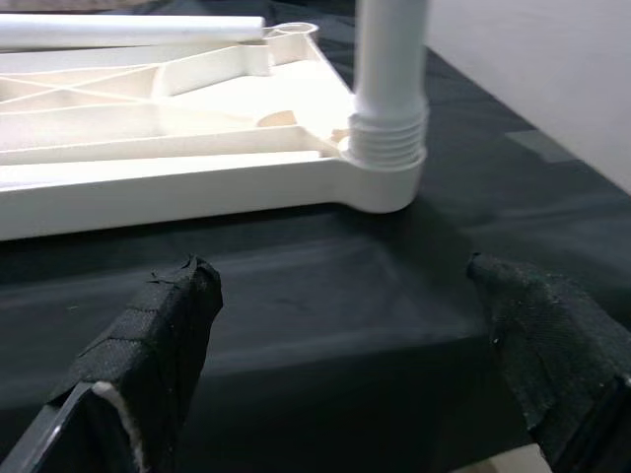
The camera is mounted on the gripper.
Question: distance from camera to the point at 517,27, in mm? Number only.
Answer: 484

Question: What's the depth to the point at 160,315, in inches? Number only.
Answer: 3

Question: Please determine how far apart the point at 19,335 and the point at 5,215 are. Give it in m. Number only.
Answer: 0.08

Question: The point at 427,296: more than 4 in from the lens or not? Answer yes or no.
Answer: yes

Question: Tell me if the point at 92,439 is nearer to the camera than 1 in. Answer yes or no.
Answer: no

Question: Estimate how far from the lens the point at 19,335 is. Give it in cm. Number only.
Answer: 17

